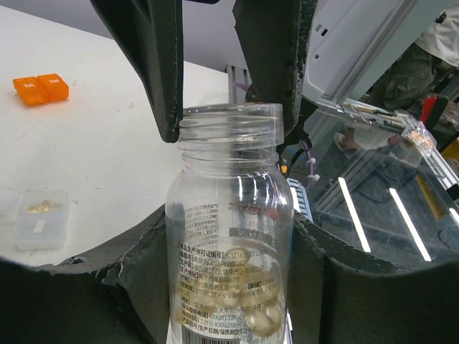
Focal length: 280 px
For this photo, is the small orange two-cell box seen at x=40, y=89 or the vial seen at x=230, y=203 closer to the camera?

the vial

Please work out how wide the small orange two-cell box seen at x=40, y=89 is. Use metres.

~0.038 m

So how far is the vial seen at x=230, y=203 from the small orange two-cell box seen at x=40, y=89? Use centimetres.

~40.7 cm

